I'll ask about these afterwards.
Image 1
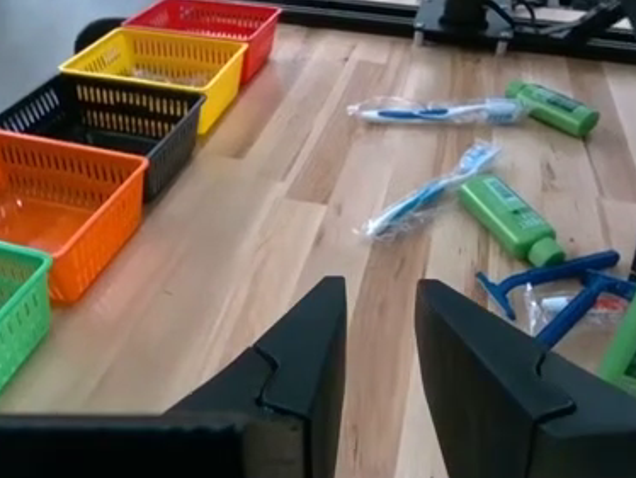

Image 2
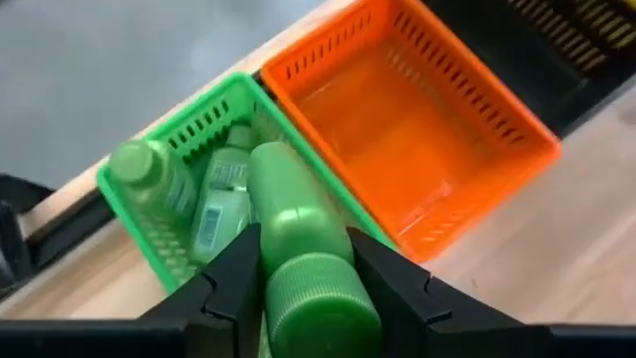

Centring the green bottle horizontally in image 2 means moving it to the right.
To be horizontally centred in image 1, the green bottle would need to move left.
